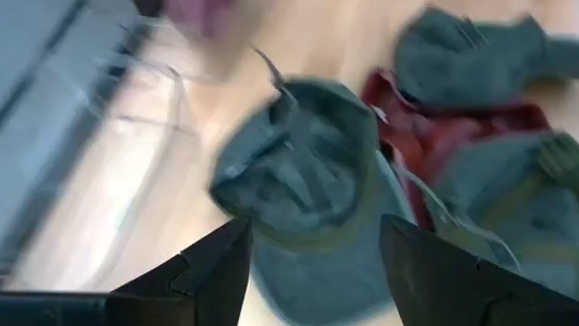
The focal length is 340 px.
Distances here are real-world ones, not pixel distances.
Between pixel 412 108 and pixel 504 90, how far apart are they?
0.291 feet

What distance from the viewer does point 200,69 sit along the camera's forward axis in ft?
1.546

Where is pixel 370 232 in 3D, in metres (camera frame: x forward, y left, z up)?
(0.332, -0.079, -0.069)

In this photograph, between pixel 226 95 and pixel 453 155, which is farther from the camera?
pixel 226 95

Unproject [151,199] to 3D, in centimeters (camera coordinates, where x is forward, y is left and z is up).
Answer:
(38.5, 16.1, -4.3)

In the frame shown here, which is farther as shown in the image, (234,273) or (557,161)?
(557,161)

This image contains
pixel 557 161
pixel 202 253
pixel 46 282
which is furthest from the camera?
pixel 46 282

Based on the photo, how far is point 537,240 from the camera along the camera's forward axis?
0.314 meters

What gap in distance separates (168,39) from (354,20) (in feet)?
0.914

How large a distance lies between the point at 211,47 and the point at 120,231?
0.936 ft

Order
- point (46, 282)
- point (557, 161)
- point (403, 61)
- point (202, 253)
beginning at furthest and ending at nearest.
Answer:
point (403, 61) > point (46, 282) > point (557, 161) > point (202, 253)

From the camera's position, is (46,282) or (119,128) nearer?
(46,282)

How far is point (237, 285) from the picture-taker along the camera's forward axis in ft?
0.296

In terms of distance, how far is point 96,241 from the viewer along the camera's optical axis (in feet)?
1.191

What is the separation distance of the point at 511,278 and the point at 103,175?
0.433 meters

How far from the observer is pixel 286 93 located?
393 millimetres

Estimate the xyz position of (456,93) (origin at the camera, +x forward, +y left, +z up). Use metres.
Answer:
(0.348, -0.169, 0.070)

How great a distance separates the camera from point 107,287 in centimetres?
34.0

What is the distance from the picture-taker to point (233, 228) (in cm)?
9.3

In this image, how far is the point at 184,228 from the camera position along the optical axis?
36.7cm

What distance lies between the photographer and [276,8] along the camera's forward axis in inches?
20.49

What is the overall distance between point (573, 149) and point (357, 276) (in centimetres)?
21.3

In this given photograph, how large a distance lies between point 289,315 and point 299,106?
0.223m
